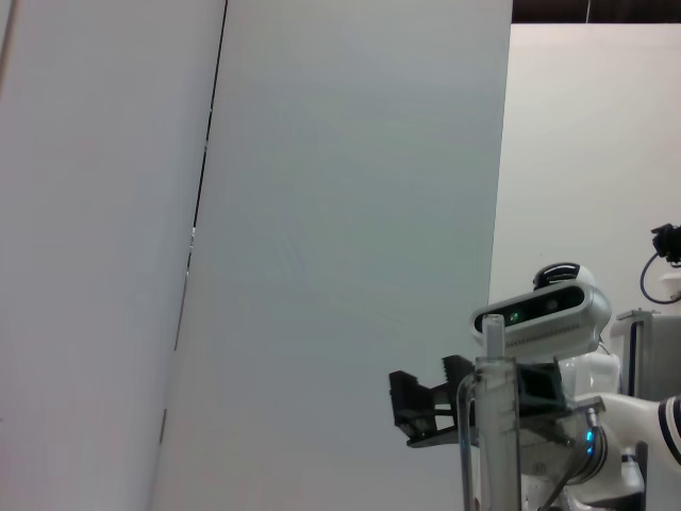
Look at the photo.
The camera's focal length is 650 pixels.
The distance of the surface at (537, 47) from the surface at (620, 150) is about 0.612m.
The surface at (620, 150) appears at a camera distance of 2.841m.
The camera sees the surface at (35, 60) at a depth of 0.528m.
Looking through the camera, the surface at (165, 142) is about 0.770m away.
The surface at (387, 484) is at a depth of 0.781m.
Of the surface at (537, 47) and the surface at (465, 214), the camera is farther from the surface at (537, 47).
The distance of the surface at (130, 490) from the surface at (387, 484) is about 0.306m.
